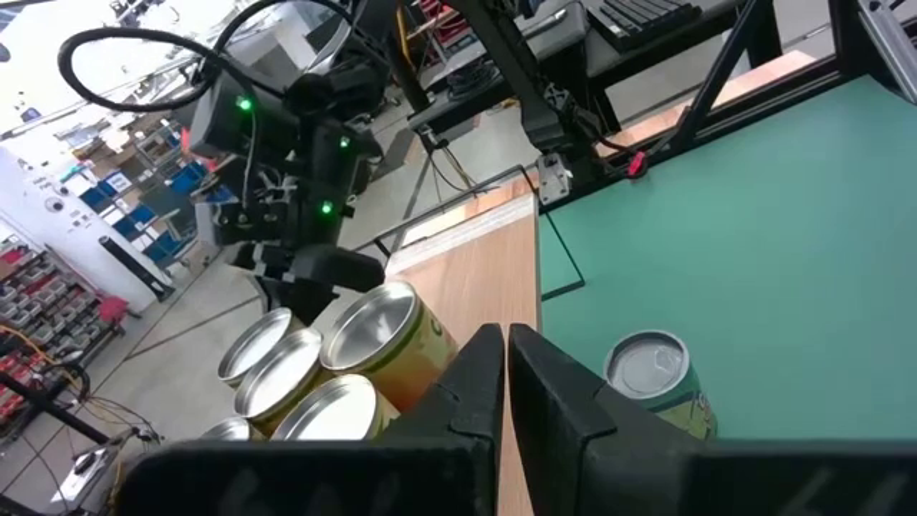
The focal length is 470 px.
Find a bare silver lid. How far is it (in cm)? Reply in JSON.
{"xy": [370, 327], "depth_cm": 27.0}
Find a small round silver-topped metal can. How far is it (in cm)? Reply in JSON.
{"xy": [346, 413], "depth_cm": 21.8}
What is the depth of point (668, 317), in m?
0.47
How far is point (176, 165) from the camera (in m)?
5.17
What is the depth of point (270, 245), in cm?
37.4
